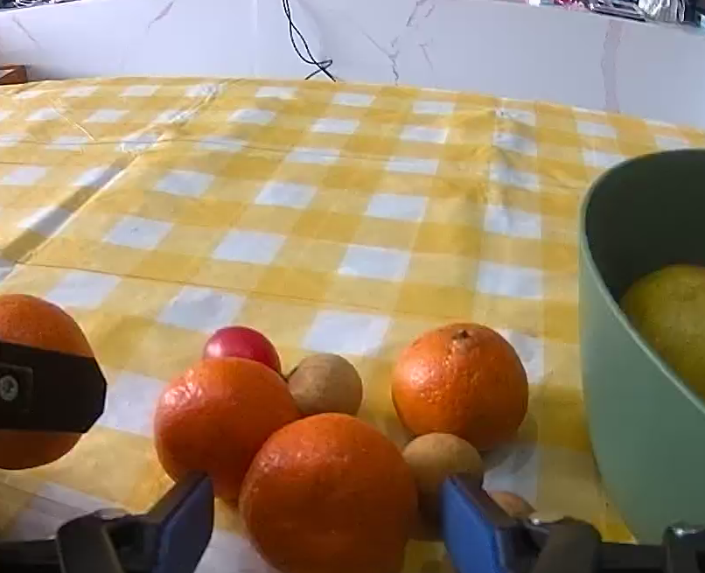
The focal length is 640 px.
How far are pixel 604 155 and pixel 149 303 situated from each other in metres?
0.315

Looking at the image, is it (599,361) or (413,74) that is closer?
(599,361)

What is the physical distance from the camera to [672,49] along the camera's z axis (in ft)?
4.787

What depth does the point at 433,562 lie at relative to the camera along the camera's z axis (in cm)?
17.3

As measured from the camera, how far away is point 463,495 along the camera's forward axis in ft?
0.385

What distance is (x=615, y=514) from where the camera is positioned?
0.184 meters

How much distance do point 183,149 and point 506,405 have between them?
297 millimetres

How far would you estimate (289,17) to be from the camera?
5.350 feet

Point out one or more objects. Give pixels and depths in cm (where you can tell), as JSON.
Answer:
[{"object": "green bowl", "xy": [671, 441], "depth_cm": 12.4}, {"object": "small red fruit", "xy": [240, 347]}]

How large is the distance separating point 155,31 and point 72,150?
4.832 ft

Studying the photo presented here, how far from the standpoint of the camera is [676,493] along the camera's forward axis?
0.129 m

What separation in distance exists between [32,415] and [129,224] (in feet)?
0.752

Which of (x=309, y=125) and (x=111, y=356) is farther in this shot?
(x=309, y=125)

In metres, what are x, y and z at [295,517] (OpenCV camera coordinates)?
(-0.014, 0.055, 0.150)

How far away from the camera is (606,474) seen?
17.4 centimetres

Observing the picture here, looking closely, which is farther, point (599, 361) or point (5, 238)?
point (5, 238)

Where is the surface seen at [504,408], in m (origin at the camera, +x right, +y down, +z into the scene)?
(0.047, 0.037, 0.196)

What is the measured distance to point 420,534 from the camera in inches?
7.01
